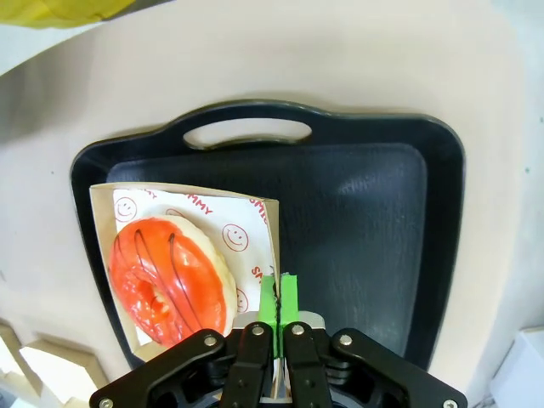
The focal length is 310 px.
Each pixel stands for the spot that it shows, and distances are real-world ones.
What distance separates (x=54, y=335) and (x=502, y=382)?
1999mm

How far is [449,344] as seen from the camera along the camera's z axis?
0.822 ft

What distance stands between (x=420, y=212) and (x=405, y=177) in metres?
0.030

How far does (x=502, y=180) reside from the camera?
0.199 metres

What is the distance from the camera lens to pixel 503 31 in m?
0.161

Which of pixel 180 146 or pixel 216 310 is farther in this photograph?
pixel 180 146

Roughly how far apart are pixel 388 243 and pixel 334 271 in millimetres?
47

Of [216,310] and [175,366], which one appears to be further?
[216,310]

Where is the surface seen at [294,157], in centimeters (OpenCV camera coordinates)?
(1.5, -3.6, 20.8)

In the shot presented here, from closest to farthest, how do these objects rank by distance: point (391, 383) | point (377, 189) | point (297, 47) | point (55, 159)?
1. point (391, 383)
2. point (297, 47)
3. point (377, 189)
4. point (55, 159)

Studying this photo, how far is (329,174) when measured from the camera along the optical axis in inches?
8.24

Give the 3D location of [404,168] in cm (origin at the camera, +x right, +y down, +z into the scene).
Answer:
(9.2, -3.0, 20.3)

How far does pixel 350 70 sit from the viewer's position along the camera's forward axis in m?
0.189

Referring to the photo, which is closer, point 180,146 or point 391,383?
point 391,383

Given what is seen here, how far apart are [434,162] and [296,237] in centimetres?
11.4

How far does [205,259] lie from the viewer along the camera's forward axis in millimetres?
148

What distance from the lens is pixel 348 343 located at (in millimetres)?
93

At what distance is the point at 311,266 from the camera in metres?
0.231

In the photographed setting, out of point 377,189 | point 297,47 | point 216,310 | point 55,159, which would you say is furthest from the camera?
point 55,159

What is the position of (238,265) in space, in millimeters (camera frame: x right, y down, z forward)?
(-18, 29, 161)

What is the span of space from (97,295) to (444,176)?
32.9 cm

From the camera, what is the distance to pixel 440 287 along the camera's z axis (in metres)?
0.207

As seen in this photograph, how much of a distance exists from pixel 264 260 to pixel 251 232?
0.016m
